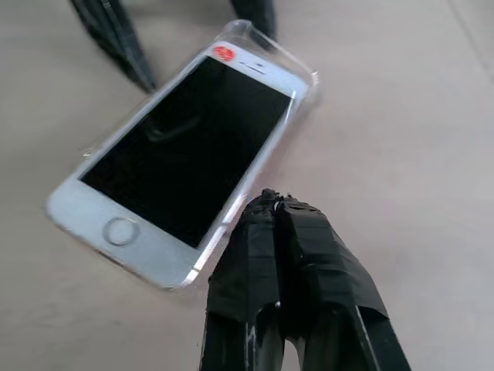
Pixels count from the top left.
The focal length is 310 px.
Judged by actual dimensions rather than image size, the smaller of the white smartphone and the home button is the home button.
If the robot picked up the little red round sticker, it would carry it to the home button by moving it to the left in the frame.
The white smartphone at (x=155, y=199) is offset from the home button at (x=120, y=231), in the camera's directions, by 11 millimetres right, 12 millimetres up and 7 millimetres forward.
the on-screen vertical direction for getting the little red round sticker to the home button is down
